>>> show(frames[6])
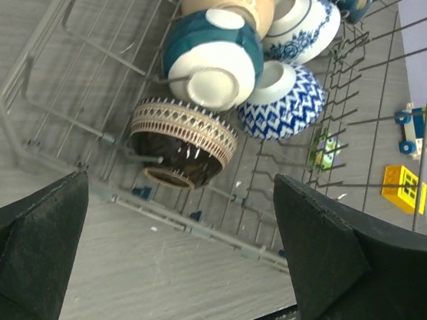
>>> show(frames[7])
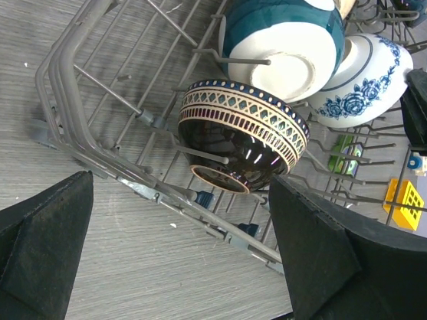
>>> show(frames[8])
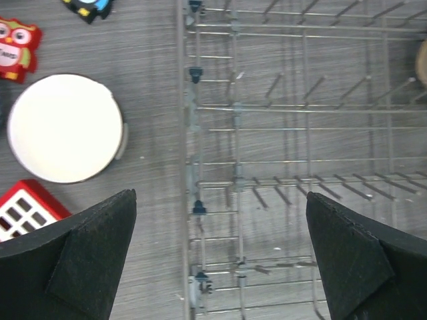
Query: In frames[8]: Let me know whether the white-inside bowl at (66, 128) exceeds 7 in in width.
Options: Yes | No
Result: No
